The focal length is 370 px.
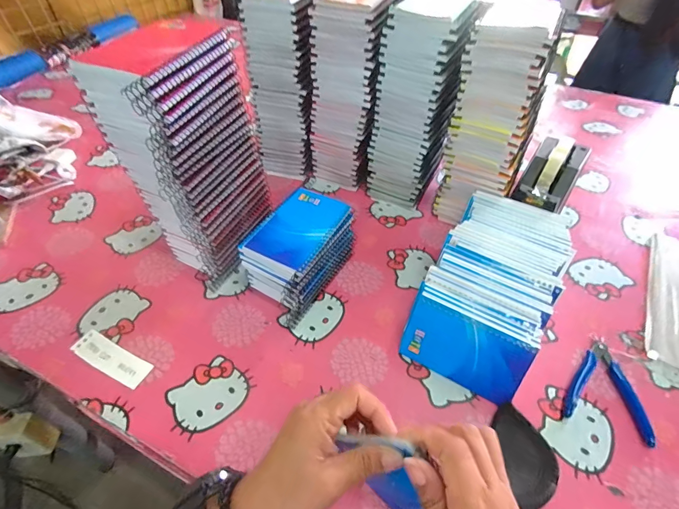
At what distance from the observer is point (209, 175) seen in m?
0.422

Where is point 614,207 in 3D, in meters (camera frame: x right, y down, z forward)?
(0.491, -0.084, 0.655)

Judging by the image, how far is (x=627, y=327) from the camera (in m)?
0.478

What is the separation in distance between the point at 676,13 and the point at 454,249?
1.499m

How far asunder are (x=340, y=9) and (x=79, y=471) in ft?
4.332

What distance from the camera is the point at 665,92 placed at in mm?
1474

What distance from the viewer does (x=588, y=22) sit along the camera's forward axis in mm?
1573

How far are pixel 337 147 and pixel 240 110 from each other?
0.215 metres

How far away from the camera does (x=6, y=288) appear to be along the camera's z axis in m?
0.499

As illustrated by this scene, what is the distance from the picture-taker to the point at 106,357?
0.435m

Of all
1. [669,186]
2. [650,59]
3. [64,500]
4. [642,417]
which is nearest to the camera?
[642,417]

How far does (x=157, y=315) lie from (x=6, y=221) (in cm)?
33.2

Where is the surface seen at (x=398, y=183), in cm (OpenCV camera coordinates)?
(9.9, -11.9, 61.5)

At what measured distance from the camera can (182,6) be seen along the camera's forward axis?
1438mm

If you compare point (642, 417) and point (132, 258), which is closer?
point (642, 417)

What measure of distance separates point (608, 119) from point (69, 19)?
1580 mm

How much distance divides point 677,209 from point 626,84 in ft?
3.605

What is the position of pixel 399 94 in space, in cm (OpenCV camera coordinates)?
(8.4, -22.6, 51.9)

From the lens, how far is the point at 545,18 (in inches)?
69.39

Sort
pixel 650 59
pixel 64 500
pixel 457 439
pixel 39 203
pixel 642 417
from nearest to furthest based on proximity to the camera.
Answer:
pixel 457 439, pixel 642 417, pixel 39 203, pixel 64 500, pixel 650 59

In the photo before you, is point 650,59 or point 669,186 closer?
point 669,186

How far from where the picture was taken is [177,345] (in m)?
0.451
